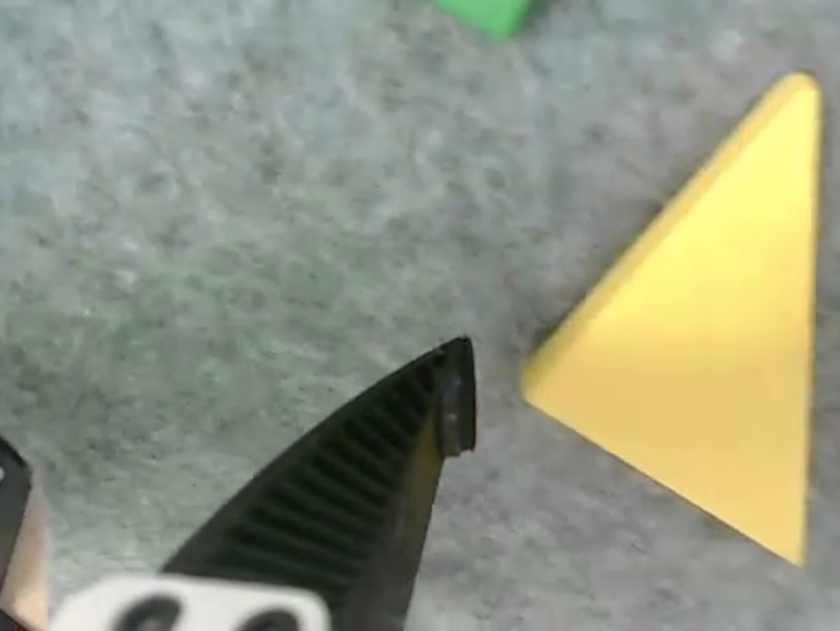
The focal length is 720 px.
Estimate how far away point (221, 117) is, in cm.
11.7
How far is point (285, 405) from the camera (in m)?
0.142
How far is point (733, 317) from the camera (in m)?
0.122
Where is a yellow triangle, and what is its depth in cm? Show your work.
Position in the image: (677, 367)
Edges: (576, 310), (811, 319)
Size in pixels = √((811 - 576)² + (319 - 310)²) = 235 px
True size ≈ 4.0 cm
Distance = focal length · true size / size in pixels = 720 · 4.0 / 235 = 12.3 cm
